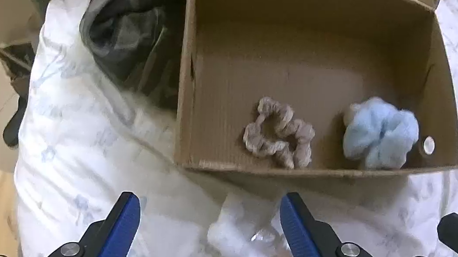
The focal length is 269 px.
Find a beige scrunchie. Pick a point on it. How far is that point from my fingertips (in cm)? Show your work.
Where the fingertips would meet: pixel (209, 195), depth ≈ 13.1 cm
Beige scrunchie: pixel (278, 131), depth ≈ 27.0 cm
Ahead = object depth - fingertip depth = 27.0 - 13.1 = 13.9 cm
Right of the fingertips ≈ 7.1 cm
Down from the fingertips ≈ -2.8 cm
Distance = sqrt(ahead^2 + right^2 + down^2) = sqrt(13.9^2 + 7.1^2 + (-2.8)^2) = 15.9 cm
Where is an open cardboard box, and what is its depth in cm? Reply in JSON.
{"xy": [184, 72], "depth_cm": 18.7}
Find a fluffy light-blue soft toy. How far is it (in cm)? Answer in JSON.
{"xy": [380, 131], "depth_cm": 23.4}
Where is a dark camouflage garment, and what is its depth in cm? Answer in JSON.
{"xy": [130, 20], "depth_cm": 28.9}
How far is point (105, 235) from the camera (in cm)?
8.3
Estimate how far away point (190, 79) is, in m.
0.22
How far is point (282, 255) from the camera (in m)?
0.22
